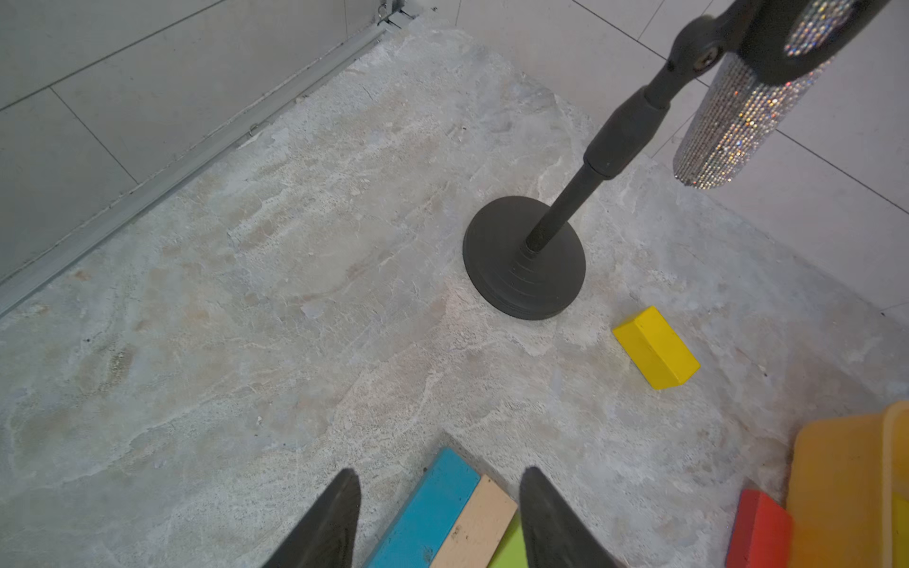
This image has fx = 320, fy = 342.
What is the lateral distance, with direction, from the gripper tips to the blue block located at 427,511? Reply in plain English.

Best guess: 0.009 metres left.

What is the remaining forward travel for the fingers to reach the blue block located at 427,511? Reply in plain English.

About 0.055 metres.

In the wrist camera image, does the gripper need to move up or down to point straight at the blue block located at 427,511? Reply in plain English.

Shift down, then it points at the blue block located at 427,511.

